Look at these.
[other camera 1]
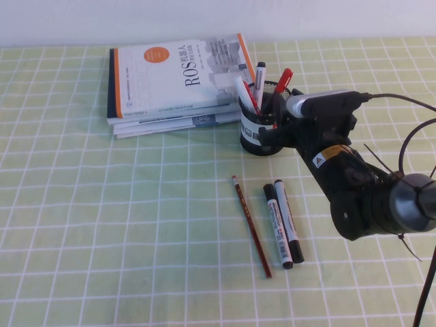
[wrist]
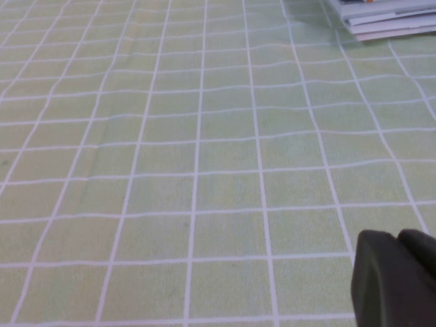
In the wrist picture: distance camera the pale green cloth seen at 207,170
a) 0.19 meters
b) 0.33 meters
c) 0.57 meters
b
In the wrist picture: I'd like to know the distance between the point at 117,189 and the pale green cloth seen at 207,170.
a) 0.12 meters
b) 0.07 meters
b
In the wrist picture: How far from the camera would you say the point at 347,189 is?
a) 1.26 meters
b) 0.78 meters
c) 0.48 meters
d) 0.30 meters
d
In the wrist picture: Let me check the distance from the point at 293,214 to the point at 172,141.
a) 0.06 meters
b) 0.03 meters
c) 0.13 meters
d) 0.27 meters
c
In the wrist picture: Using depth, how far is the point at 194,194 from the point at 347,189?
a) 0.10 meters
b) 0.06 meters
a
